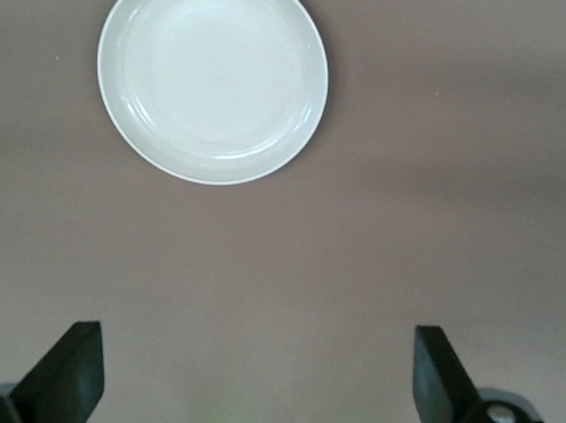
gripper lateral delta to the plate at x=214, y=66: 6.1 centimetres left
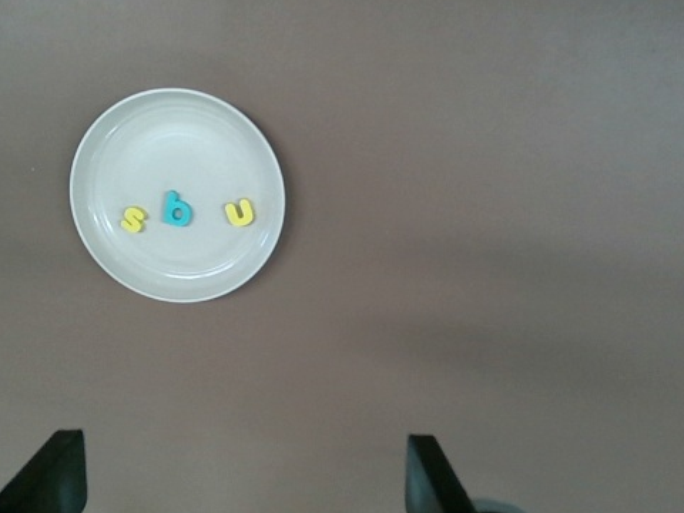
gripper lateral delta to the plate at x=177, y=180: 8.9 centimetres left
